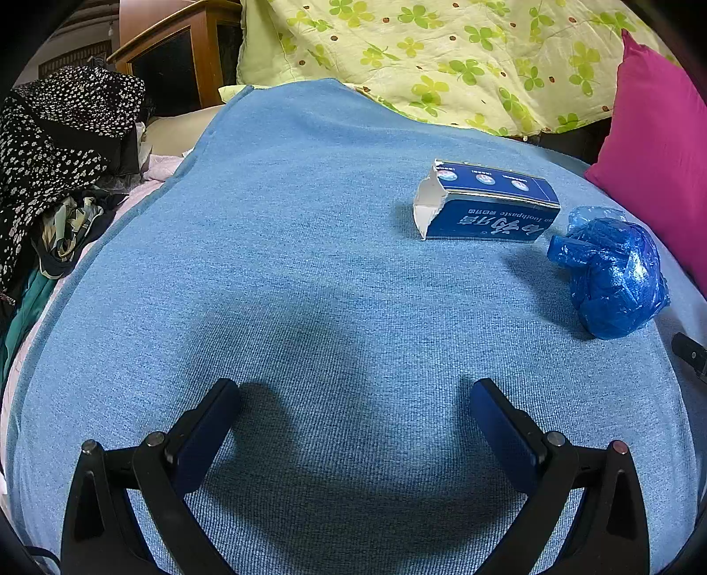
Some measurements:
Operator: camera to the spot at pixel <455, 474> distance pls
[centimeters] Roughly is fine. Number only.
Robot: 8
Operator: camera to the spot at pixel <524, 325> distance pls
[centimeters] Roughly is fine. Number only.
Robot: 13
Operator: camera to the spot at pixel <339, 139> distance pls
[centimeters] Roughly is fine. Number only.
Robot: 33
